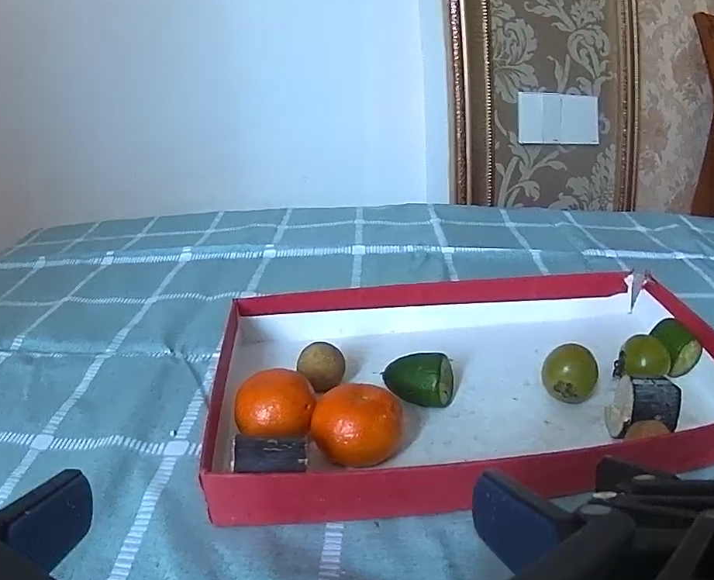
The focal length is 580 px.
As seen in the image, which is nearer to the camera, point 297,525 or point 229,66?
point 297,525

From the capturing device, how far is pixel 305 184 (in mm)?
970

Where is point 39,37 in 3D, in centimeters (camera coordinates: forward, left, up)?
(76.9, 49.7, 42.3)

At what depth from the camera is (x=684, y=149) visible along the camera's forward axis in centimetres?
110.5

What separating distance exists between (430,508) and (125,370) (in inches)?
9.22

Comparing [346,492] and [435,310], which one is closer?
[346,492]

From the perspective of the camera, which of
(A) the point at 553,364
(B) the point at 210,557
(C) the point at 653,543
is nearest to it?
(C) the point at 653,543

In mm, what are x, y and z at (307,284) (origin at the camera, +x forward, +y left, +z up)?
(506, 43, 5)

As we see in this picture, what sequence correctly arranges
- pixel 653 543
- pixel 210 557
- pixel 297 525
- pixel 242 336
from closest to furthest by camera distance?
pixel 653 543, pixel 210 557, pixel 297 525, pixel 242 336

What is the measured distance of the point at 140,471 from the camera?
0.902 ft

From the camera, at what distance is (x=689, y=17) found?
100.6 centimetres

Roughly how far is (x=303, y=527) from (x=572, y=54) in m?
0.948

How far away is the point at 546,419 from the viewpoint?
31.5cm

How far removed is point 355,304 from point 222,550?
21.4 centimetres

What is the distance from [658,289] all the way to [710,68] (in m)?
0.938

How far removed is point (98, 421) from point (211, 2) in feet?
2.455

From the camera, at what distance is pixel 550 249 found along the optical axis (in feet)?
1.926

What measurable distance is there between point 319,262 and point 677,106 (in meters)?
0.971

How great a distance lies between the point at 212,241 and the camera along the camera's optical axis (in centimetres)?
63.0

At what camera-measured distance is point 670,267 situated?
0.534m

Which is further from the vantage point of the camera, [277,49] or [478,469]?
[277,49]

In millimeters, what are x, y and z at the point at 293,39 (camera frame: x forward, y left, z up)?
(879, 94, 411)

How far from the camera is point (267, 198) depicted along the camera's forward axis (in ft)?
3.150
